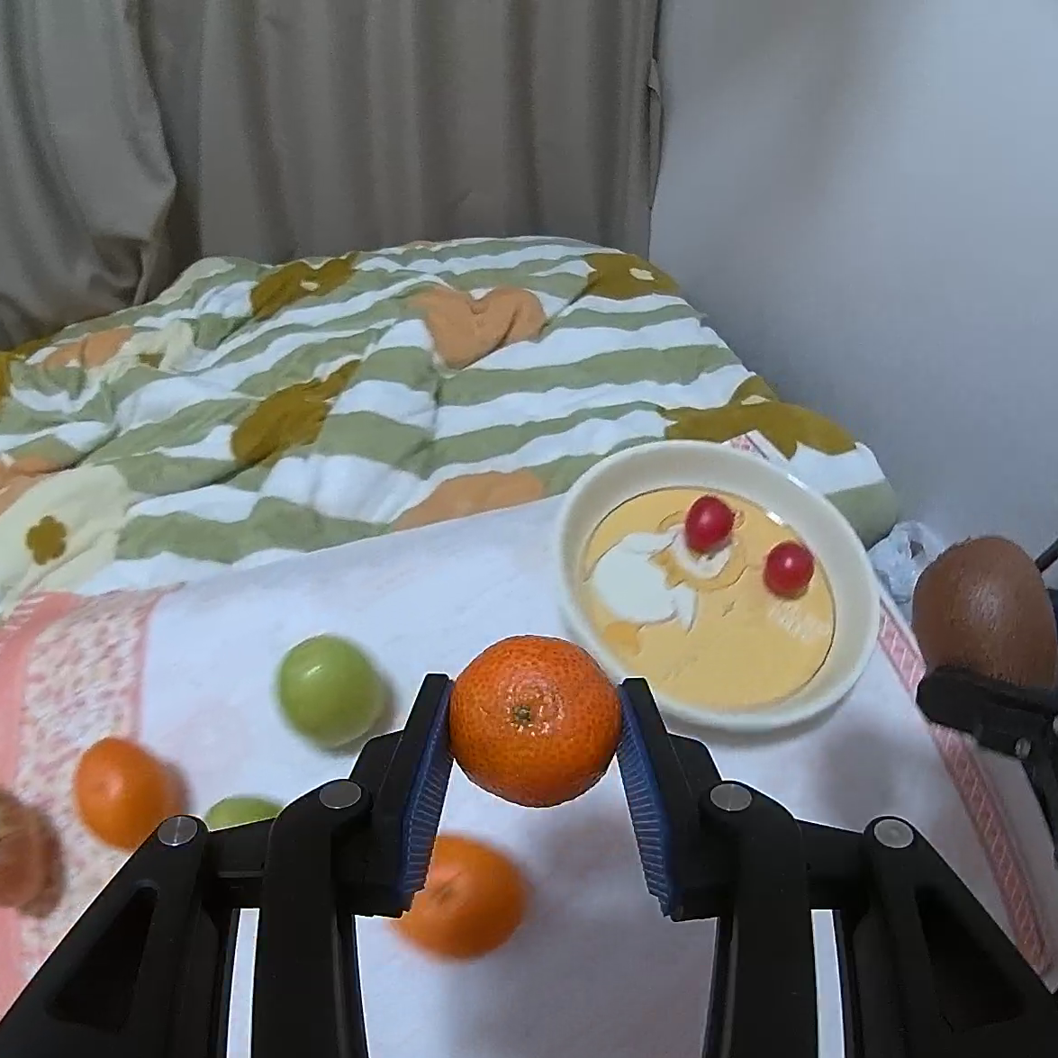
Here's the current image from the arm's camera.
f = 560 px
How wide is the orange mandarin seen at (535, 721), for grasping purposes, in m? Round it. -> 0.03 meters
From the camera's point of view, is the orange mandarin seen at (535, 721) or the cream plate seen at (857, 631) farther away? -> The cream plate
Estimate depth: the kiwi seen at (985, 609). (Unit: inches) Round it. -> 4 inches
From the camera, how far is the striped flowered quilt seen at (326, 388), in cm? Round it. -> 71 centimeters
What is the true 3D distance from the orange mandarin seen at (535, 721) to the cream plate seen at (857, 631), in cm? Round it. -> 26 centimeters
